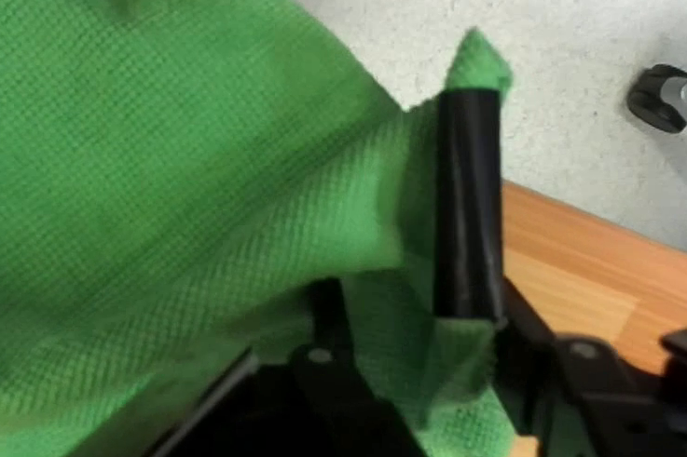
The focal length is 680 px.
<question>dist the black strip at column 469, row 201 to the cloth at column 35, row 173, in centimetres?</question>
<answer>9.7</answer>
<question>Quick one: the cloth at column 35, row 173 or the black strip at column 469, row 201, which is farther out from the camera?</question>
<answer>cloth</answer>
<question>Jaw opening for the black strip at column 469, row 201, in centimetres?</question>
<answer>1.3</answer>
